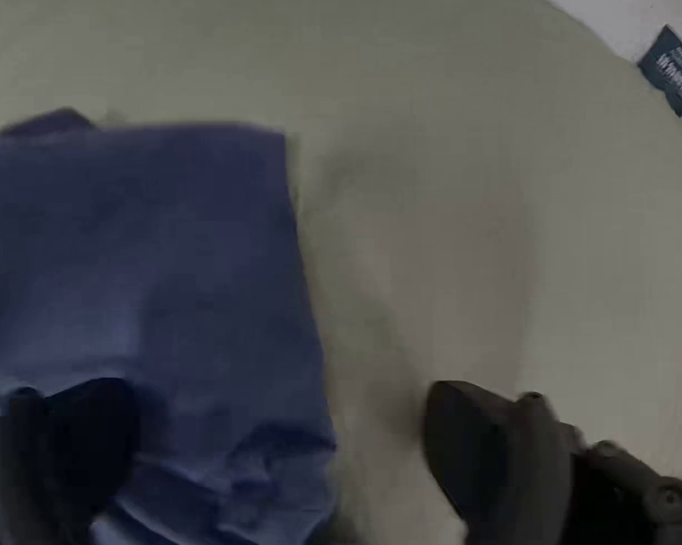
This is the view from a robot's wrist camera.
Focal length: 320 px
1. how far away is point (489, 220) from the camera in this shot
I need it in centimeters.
14.1 cm.
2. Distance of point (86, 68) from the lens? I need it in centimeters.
12.2 cm.
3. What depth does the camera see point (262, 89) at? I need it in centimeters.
13.8 cm.
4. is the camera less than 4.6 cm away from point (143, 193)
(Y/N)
N.
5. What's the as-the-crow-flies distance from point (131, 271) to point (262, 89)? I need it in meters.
0.109 m.
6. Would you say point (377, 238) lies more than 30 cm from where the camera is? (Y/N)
N.
